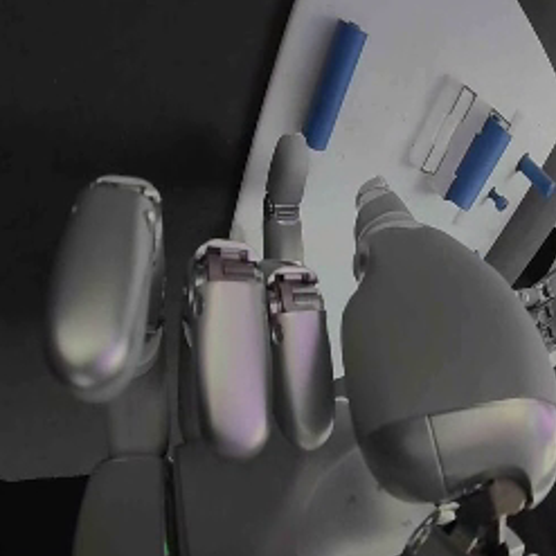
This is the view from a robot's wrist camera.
**Question:** The spot at x=332, y=212 is how far from the camera? Use a full sentence.
**Answer:** The distance from the camera to the spot at x=332, y=212 is 7.5 inches.

**Question:** Given the spot at x=176, y=73 and the spot at x=458, y=223, return the one farther from the camera. Use a full sentence.
**Answer:** Of the spot at x=176, y=73 and the spot at x=458, y=223, the one farther from the camera is the spot at x=458, y=223.

**Question:** As seen in the photo, which lies farther from the camera: the bar near x=336, y=84 or the spot at x=219, y=203? Use a full sentence.
**Answer:** Given the bar near x=336, y=84 and the spot at x=219, y=203, the farther one from the lens is the spot at x=219, y=203.

**Question:** Estimate the camera's range to the spot at x=59, y=228. Use a full sentence.
**Answer:** The estimated depth of the spot at x=59, y=228 from the camera is 5.2 inches.

**Question:** Range to the spot at x=102, y=115? Use a full sentence.
**Answer:** Seen from the camera, the spot at x=102, y=115 lies at a depth of 4.3 inches.

**Question:** What's the distance from my viewpoint to the spot at x=246, y=57? Use a full sentence.
**Answer:** The camera sees the spot at x=246, y=57 at a depth of 4.6 inches.

